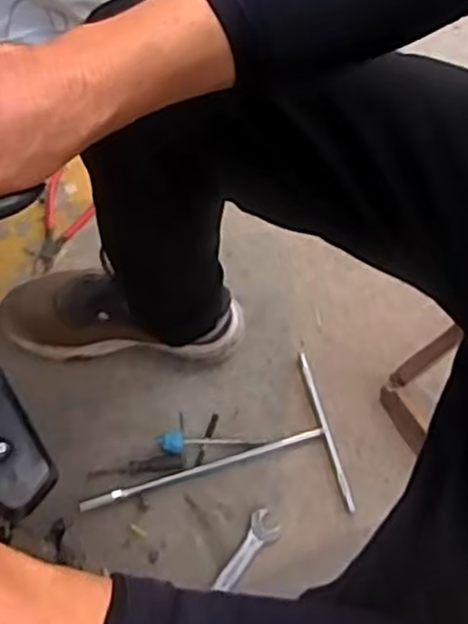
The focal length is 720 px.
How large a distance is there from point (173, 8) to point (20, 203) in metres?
0.114

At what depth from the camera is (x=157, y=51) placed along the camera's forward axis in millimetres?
311

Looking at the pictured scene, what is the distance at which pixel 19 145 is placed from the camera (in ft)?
0.963

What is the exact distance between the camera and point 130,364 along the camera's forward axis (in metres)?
0.887

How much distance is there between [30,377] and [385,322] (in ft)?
1.448

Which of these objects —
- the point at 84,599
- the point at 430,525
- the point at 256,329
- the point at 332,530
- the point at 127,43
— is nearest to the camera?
the point at 84,599

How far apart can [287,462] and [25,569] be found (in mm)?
593

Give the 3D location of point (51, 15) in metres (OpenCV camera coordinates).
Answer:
(-0.189, -0.306, 0.722)

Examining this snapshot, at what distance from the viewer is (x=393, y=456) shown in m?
0.860

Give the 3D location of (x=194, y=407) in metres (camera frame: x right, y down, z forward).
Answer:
(-0.046, 0.111, 0.868)

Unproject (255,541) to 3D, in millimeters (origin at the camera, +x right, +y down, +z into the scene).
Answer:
(25, 249, 814)

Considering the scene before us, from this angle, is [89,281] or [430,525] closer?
[430,525]

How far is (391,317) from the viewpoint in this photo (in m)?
0.916

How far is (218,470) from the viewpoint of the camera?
845mm

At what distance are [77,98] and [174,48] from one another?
0.166 ft

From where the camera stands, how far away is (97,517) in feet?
2.707

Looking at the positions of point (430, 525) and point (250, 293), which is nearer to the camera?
point (430, 525)

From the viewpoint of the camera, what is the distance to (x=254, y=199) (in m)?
0.557

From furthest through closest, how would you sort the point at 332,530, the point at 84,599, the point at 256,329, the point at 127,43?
the point at 256,329
the point at 332,530
the point at 127,43
the point at 84,599

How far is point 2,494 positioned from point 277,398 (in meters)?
0.385

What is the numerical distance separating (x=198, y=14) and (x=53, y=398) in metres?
0.616

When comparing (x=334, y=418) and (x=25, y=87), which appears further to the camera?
(x=334, y=418)

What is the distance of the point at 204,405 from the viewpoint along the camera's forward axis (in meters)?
0.868
